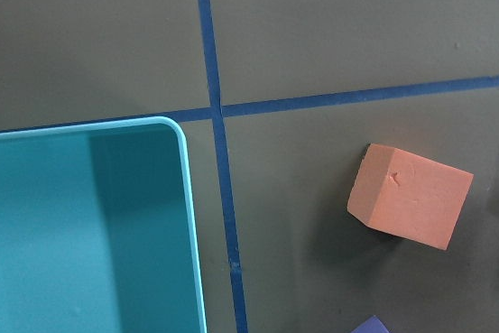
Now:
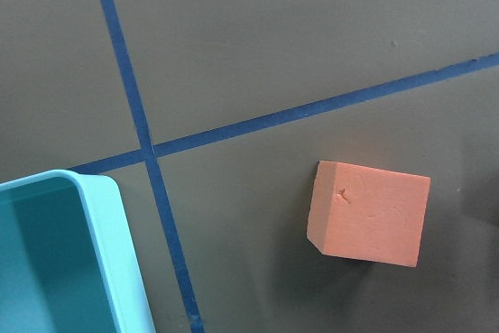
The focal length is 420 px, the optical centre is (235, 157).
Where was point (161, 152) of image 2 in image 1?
[227, 113]
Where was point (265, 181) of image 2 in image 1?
[318, 154]
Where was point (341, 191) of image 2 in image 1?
[394, 174]
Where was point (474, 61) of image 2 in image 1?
out of view
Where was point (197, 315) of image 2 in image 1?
[237, 263]
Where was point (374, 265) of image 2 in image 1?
[401, 243]
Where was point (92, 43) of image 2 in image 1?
[181, 2]
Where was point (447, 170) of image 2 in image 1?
[481, 169]
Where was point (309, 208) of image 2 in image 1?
[353, 185]
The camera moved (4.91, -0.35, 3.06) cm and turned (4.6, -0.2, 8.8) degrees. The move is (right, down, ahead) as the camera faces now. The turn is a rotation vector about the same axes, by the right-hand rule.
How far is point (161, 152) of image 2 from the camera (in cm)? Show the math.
Match in image 1: (227, 113)
Lens distortion: small
Corrected for the turn = (227, 113) rotated by (-4.6, 0.2, -8.8) degrees = (224, 148)
Parallax in x = 224 − 161 = 63 px
Pixels from centre = 224 − 235 = -11 px
Depth = (focal length × move right − pixels from centre × move ahead) / parallax = (420 × 4.91 − (-11) × 3.06) / 63 = (2062.2 − (-33.66)) / 63 = 2095.86 / 63 = 33.3 cm
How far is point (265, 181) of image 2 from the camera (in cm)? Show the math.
Match in image 1: (318, 154)
Lens distortion: small
Corrected for the turn = (318, 154) rotated by (-4.6, 0.2, -8.8) degrees = (321, 175)
Parallax in x = 321 − 265 = 56 px
Pixels from centre = 321 − 235 = 86 px
Depth = (focal length × move right − pixels from centre × move ahead) / parallax = (420 × 4.91 − 86 × 3.06) / 56 = (2062.2 − 263.16) / 56 = 1799.04 / 56 = 32.1 cm
